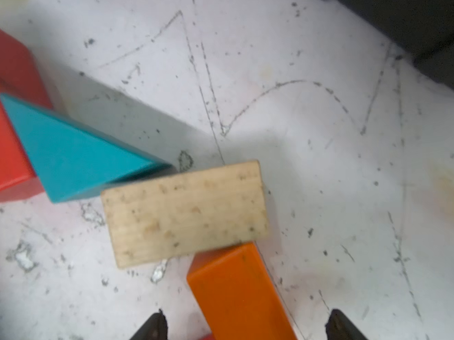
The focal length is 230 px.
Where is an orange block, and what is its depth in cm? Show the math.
Pixel: (230, 278)
Edges: (212, 336), (281, 303)
Span in pixels = √((281 - 212)² + (336 - 303)²) = 76 px
True span ≈ 3.0 cm
Depth = focal length × true span / span in pixels = 230 × 3.0 / 76 = 9.1 cm
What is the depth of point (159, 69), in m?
0.110
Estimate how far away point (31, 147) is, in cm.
8.0
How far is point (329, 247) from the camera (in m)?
0.124
